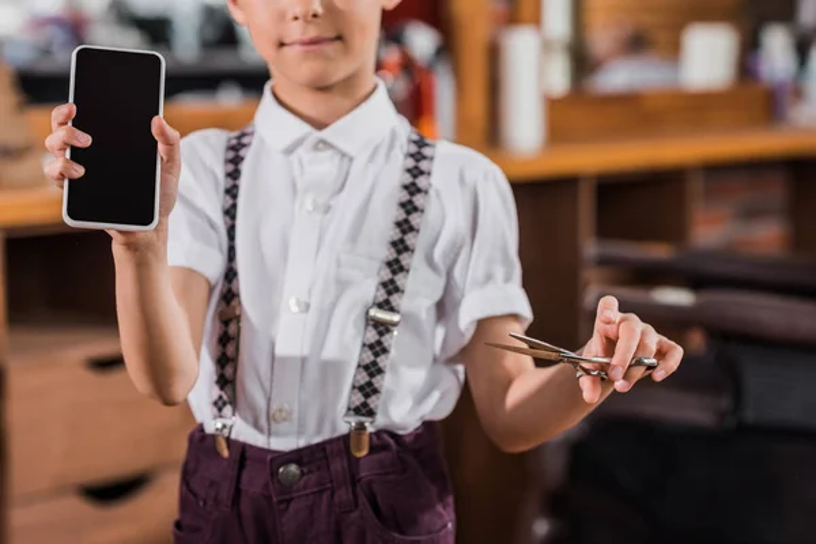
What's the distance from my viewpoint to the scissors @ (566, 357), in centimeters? About 165.8 cm
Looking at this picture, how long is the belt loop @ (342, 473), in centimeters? About 6.4 cm
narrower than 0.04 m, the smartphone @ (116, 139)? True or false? False
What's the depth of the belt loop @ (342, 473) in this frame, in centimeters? About 179.4 cm
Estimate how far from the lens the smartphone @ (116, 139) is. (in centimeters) About 159.0 cm
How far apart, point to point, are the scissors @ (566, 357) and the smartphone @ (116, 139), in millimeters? About 401 mm
